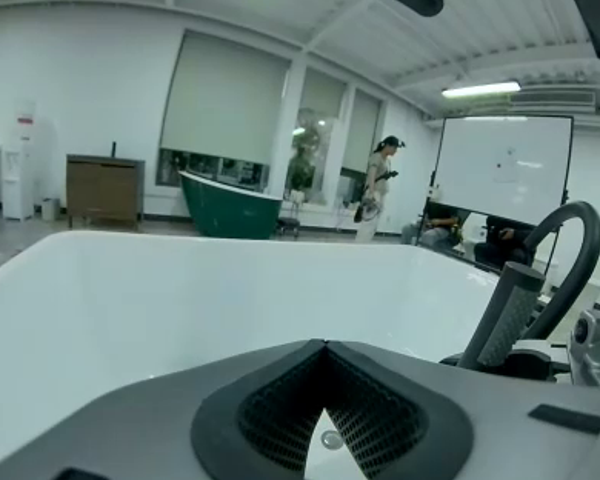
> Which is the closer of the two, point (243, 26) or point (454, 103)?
Between point (243, 26) and point (454, 103), the one more in the foreground is point (243, 26).
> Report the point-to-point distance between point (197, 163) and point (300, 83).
Point (197, 163) and point (300, 83) sit about 187 cm from each other.
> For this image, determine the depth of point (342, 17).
From where the picture was taken, point (342, 17) is about 189 cm away.
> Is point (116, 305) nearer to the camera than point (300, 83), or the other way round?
The nearer to the camera, of point (300, 83) and point (116, 305), is point (116, 305).
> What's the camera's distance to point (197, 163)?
From where the picture was taken, point (197, 163) is about 291 cm away.
